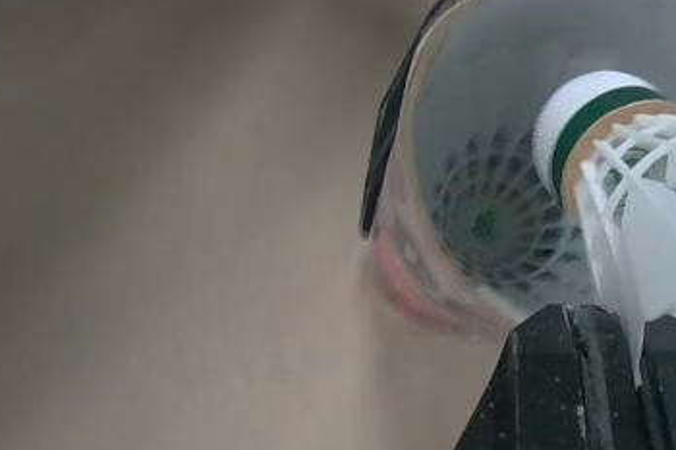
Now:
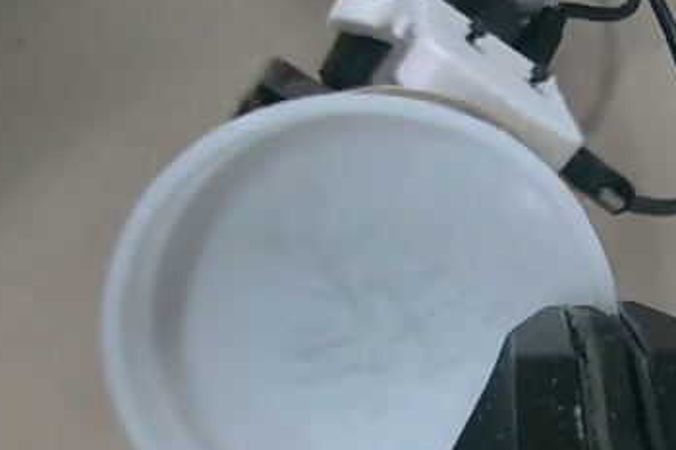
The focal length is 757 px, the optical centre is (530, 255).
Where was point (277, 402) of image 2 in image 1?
out of view
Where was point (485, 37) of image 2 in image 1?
moved
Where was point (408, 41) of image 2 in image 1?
moved
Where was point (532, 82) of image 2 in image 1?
moved
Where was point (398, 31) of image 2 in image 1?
moved
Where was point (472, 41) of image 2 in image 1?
moved
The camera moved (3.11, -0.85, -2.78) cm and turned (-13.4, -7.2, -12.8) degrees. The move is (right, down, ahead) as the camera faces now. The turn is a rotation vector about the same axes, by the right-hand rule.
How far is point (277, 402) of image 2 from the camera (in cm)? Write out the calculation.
Same point in image 1: out of view, so can't triangulate
Depth by eye ≈ 10.2 cm
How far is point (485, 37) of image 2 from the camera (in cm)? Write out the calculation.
Same point in image 1: it moved, so can't triangulate
Depth by eye ≈ 19.7 cm
